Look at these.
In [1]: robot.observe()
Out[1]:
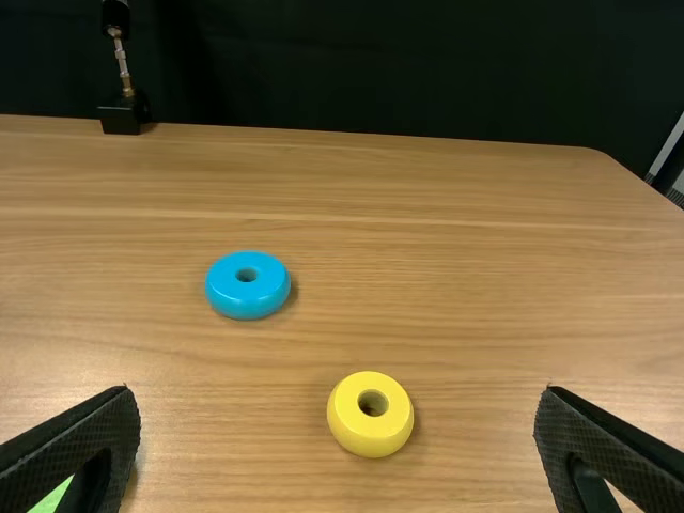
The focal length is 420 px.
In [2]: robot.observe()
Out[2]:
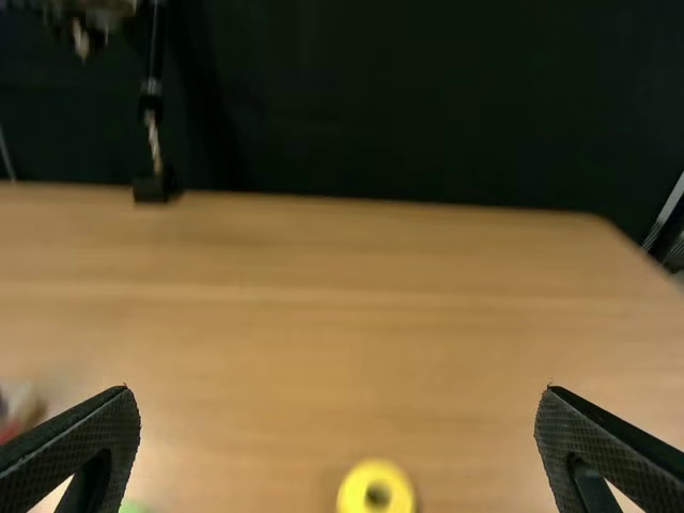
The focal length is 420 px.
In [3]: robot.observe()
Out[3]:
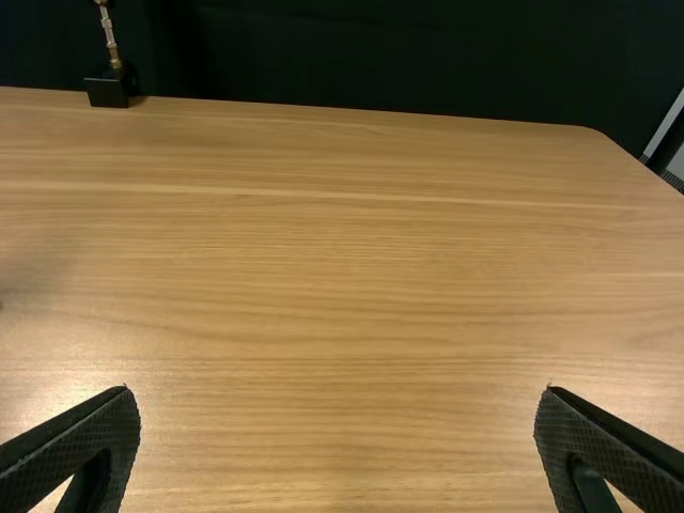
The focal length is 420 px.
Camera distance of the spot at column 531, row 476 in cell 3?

0.219 meters.

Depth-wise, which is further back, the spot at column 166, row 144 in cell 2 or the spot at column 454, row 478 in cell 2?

The spot at column 166, row 144 in cell 2.

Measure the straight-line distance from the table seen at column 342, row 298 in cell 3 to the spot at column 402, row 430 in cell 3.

0.105 meters.

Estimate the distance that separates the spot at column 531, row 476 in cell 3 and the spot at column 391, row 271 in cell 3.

0.167 meters.

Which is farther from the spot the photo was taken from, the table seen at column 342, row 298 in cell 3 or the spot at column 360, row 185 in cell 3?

The spot at column 360, row 185 in cell 3.

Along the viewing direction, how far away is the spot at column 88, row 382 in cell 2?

0.335 meters.

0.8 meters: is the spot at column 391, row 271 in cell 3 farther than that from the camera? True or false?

False.

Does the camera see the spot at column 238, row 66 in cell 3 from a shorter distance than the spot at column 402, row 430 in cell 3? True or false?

False.

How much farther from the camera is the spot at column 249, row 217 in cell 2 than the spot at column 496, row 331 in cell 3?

0.283 meters.

